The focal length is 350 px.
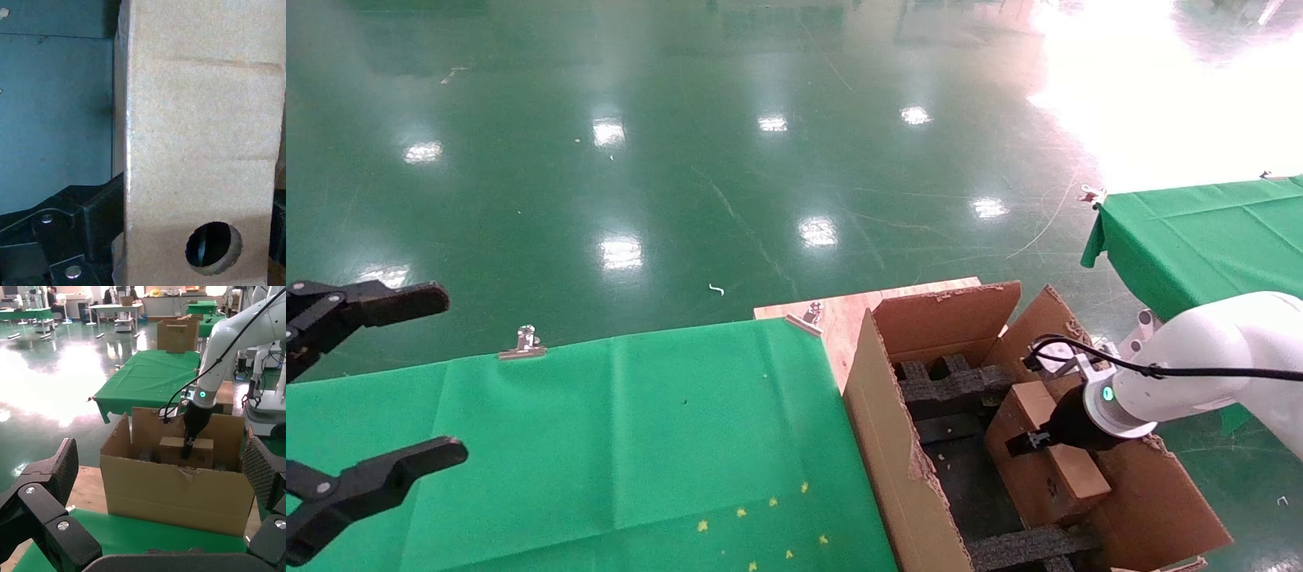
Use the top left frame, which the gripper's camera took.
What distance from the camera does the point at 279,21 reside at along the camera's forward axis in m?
0.12

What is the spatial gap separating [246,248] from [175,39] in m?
0.08

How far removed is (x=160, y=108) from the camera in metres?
0.12

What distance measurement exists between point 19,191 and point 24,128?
0.151 ft

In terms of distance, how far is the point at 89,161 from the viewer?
0.837 ft

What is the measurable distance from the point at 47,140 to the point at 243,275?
167 mm

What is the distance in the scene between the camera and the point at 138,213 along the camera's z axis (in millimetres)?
120

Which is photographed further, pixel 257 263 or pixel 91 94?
pixel 91 94

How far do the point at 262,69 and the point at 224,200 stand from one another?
1.84 inches

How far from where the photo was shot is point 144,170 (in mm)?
118

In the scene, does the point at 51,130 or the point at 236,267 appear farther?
the point at 51,130

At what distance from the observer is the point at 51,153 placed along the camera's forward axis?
24.9cm

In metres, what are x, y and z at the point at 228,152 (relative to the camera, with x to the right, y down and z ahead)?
(0.030, 0.003, 0.120)

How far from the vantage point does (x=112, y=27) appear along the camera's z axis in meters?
0.23

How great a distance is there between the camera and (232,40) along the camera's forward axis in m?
0.12

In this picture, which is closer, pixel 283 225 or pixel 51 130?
pixel 283 225

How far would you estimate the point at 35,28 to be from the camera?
22.2 centimetres

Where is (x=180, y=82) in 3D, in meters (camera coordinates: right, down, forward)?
(0.012, -0.020, 0.116)

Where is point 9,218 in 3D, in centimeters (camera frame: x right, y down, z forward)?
(-4.2, 2.4, 11.2)
